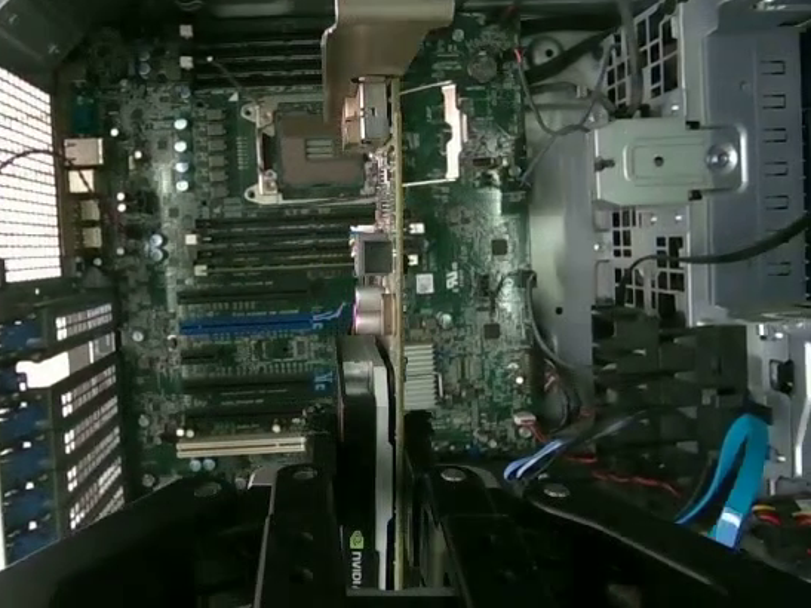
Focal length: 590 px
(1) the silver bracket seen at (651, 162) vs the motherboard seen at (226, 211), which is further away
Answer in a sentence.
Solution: Looking at the silver bracket seen at (651, 162) and the motherboard seen at (226, 211), the one further back is the motherboard.
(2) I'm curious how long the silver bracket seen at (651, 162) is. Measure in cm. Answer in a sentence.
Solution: Taking its longest dimension, the silver bracket seen at (651, 162) measures about 8.5 centimetres.
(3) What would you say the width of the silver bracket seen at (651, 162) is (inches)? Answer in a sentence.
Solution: From the image, the width of the silver bracket seen at (651, 162) is estimated at 1.9 inches.
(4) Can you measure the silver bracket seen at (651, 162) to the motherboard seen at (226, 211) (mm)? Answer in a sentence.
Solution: The straight-line distance between the silver bracket seen at (651, 162) and the motherboard seen at (226, 211) is 262 millimetres.
